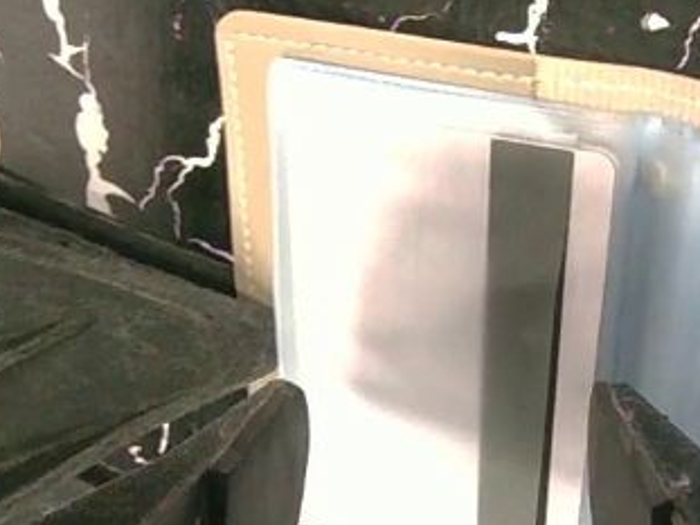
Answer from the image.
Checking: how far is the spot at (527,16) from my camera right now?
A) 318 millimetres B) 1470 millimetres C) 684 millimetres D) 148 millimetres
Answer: D) 148 millimetres
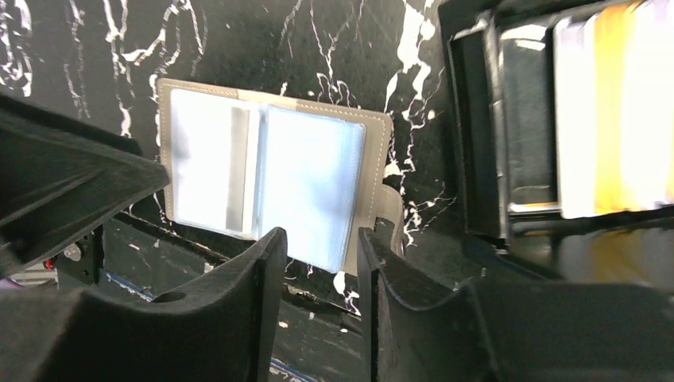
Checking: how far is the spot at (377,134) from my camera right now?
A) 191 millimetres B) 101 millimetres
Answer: A) 191 millimetres
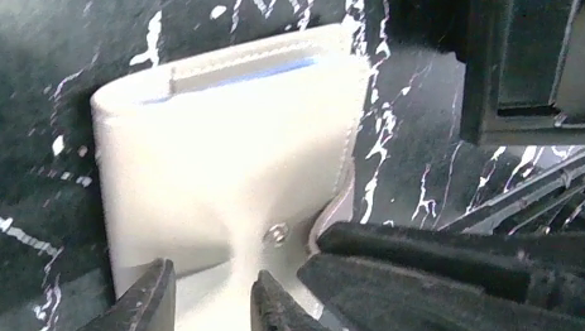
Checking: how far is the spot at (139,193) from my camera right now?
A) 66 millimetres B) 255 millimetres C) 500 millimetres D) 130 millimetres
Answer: D) 130 millimetres
